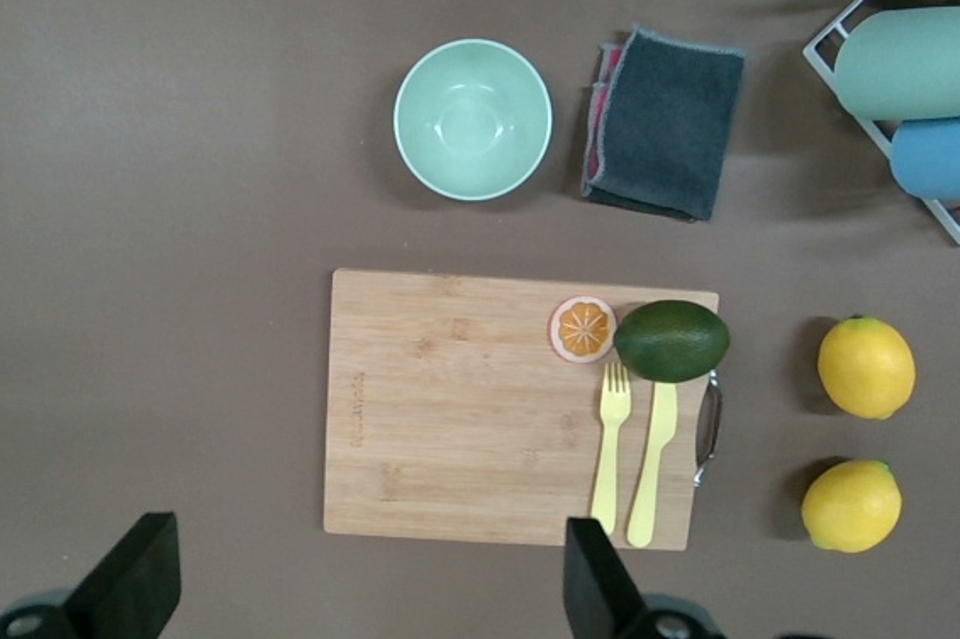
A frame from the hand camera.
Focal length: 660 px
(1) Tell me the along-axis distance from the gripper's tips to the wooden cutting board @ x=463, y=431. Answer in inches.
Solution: 15.7 inches forward.
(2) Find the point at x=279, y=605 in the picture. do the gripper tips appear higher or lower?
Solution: The gripper tips are higher in the picture.
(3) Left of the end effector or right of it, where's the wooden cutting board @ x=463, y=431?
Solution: For the wooden cutting board @ x=463, y=431, it's right.
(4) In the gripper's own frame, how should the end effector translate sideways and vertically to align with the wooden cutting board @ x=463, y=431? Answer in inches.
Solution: Move 2.0 inches right and 4.2 inches down.
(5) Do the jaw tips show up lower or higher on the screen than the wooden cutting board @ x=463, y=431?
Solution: In the 2D image, the jaw tips appear lower than the wooden cutting board @ x=463, y=431.
